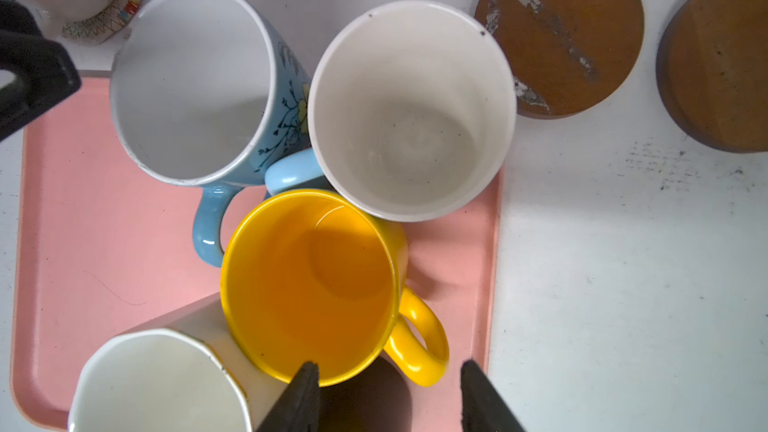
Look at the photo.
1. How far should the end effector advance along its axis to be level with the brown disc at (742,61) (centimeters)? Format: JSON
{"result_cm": 15.0}
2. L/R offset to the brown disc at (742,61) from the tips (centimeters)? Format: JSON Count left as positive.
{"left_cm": -22.3}
